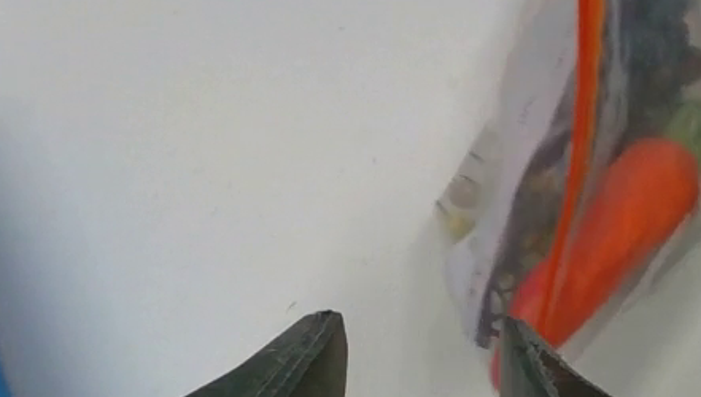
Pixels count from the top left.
dist the surface at (477, 258) to the surface at (280, 75): 201 mm
3D dist the surface at (495, 385) to the surface at (530, 54): 227 mm
camera-to-surface at (495, 385) distance: 366 mm
the surface at (301, 334)–the surface at (137, 164) distance: 391 mm
